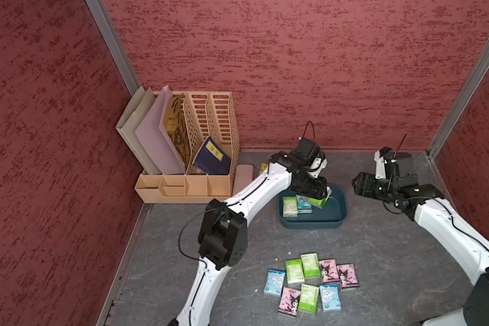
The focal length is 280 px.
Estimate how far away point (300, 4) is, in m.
0.809
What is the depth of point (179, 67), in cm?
97.4
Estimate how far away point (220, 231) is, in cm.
61.0
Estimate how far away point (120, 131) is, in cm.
88.0
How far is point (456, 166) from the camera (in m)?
1.104
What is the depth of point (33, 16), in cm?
62.4
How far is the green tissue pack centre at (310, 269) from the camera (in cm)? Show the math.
True size ≈ 9.7 cm
Edge pixels: (308, 253), (313, 285)
Size in pixels = sqrt((313 - 308)^2 + (285 - 253)^2) = 32 px
Depth = focal length * true size / size in pixels = 280 * 9.7 / 32 = 84.9 cm
